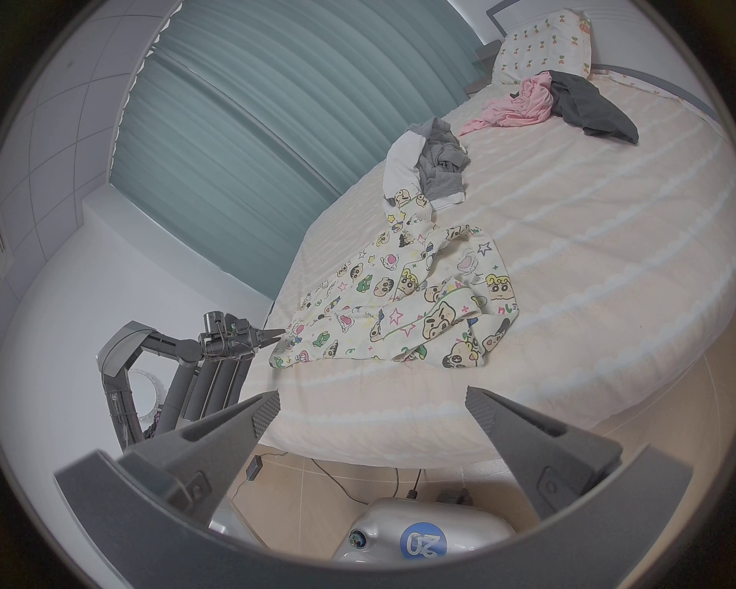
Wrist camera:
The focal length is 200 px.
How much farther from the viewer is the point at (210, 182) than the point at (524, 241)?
1112 millimeters

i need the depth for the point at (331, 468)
695 millimeters

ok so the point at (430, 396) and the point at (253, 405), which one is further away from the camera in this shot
The point at (430, 396)

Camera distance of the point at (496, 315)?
195 millimeters

